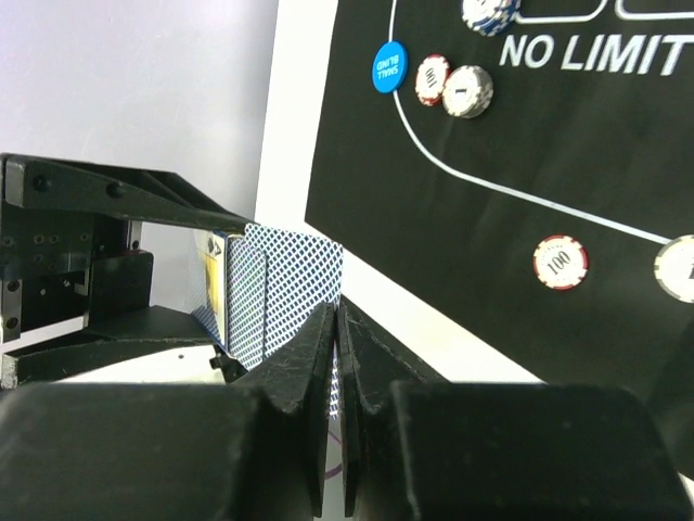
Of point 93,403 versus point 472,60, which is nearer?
point 93,403

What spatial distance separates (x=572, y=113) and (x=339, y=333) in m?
0.267

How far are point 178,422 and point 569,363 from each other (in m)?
0.339

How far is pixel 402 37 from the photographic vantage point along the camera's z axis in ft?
1.413

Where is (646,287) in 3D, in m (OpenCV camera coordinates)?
(0.193, 0.018, 0.269)

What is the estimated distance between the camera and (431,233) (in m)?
0.418

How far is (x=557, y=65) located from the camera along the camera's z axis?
306mm

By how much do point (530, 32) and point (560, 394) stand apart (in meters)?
0.361

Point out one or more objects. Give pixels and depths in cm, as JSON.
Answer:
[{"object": "blue disc", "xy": [388, 67], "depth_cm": 44.3}]

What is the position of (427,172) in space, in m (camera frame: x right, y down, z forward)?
(0.081, -0.085, 0.416)

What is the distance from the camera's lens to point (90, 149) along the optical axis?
0.612 m

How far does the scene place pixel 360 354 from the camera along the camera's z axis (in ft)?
0.315

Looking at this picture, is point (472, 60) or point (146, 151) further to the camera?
point (146, 151)

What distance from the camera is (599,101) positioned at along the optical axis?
284mm

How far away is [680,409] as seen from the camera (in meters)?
0.259

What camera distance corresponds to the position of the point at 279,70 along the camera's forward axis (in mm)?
645

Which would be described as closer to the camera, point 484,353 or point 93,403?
point 93,403

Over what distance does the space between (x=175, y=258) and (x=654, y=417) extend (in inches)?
27.21
